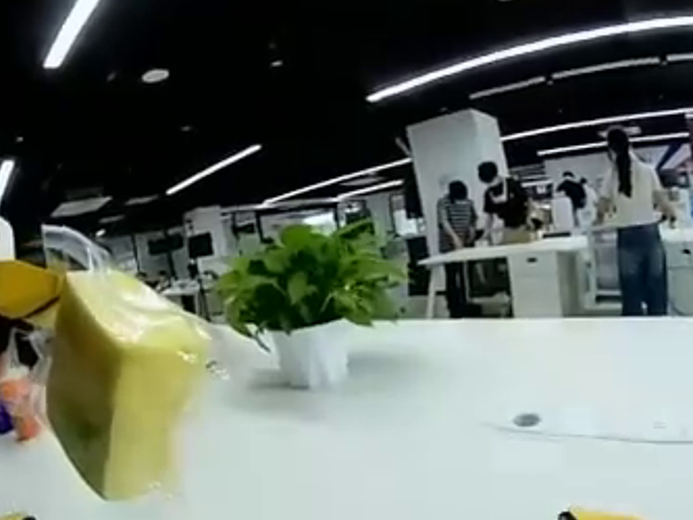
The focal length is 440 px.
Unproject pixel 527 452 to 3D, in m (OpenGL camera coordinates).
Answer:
(0.228, -0.224, -0.465)

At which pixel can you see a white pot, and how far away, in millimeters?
(315,356), 825 millimeters

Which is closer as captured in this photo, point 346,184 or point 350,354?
point 350,354

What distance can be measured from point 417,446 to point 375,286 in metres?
0.377

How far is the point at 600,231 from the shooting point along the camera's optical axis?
2.666 metres

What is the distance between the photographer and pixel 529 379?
68.9cm

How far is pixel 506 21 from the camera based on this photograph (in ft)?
10.508

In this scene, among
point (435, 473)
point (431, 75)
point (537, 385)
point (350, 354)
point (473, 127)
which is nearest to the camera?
point (435, 473)

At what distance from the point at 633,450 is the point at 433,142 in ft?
18.964

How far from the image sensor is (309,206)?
19.817 feet

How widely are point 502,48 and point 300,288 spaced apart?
144.57 inches

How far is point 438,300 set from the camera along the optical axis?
14.579ft

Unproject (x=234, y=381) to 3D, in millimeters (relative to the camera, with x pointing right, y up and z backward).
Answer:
(-265, -286, -984)

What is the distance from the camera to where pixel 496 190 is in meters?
4.472

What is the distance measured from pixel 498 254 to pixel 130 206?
4878 millimetres

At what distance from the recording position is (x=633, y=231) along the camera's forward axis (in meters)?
2.284

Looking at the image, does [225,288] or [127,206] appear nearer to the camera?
[225,288]

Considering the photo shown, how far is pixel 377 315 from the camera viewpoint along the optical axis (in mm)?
878
